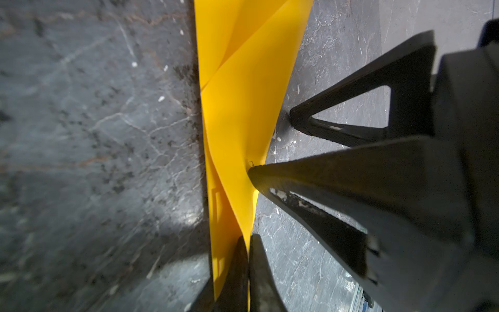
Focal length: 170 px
how far left right up down to get on the thin bright yellow paper seen at 237,108
Round it. Use a full sentence. The gripper is lined up with the thin bright yellow paper seen at 237,108 once it moves 0 cm left and 6 cm up.
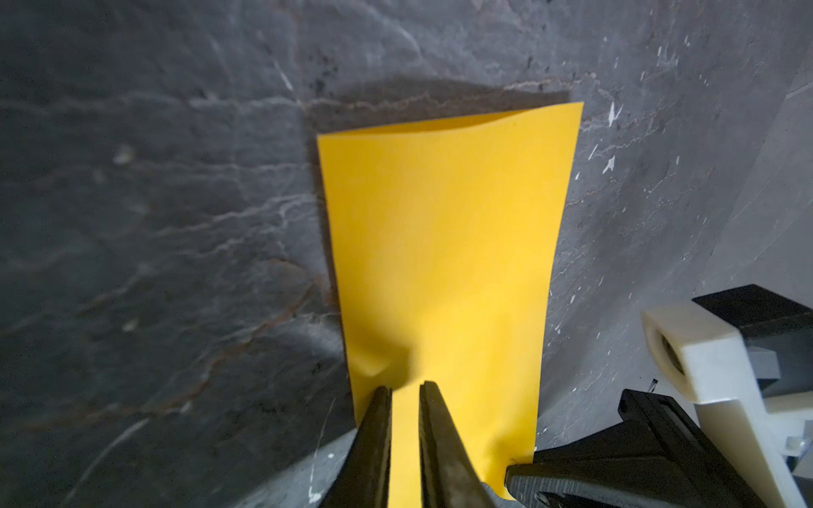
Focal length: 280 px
how far left right up down to get on the yellow paper seen at 439,241
Round it. Use a full sentence. The gripper is lined up with the yellow paper seen at 439,241 once it moves 1 cm right and 5 cm up.
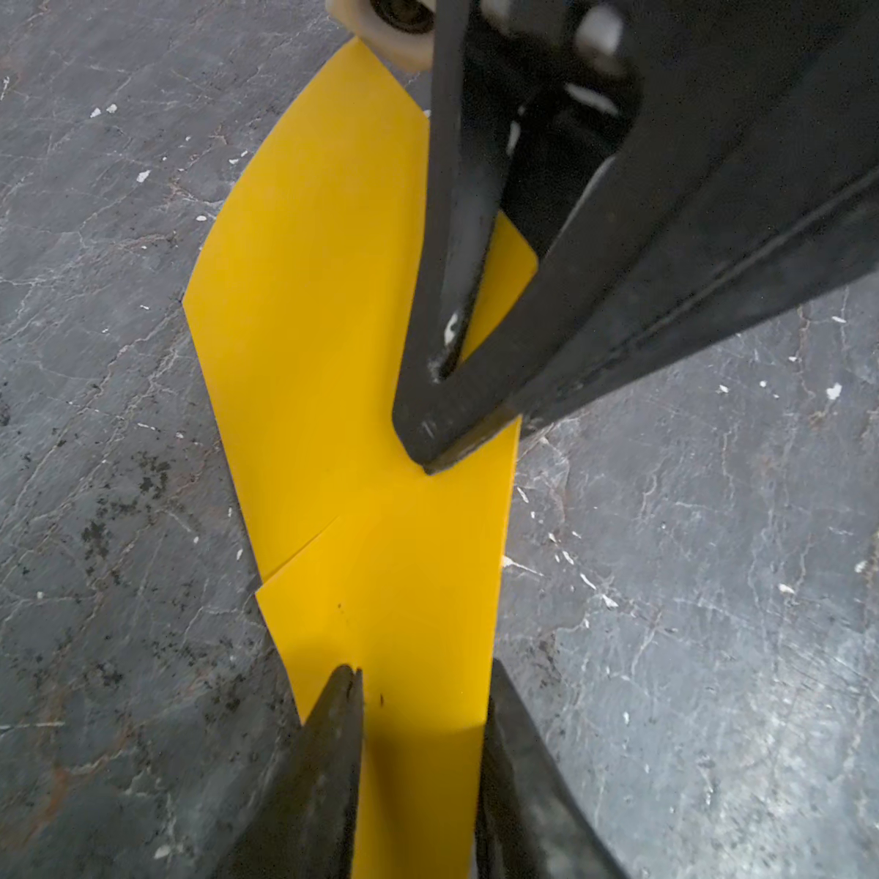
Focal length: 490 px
how far left right up down to get on the long folded strip seen at 322,305
Round it. Use a full sentence. The gripper is lined up with the long folded strip seen at 322,305 once it moves 2 cm left and 6 cm up.
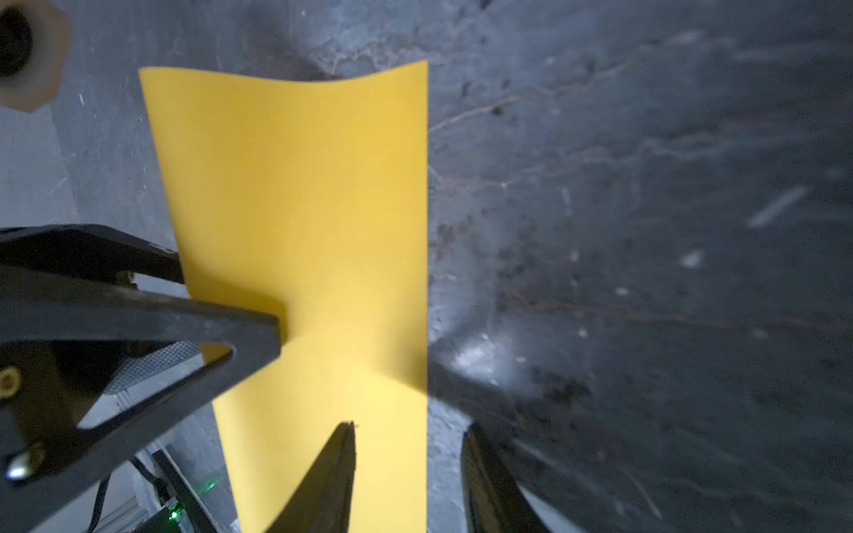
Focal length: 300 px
how far left right up down to get on the paper seen at 300,208
Round it. Use a full sentence. The gripper is lined up with the paper seen at 300,208 once it moves 4 cm left and 6 cm up.
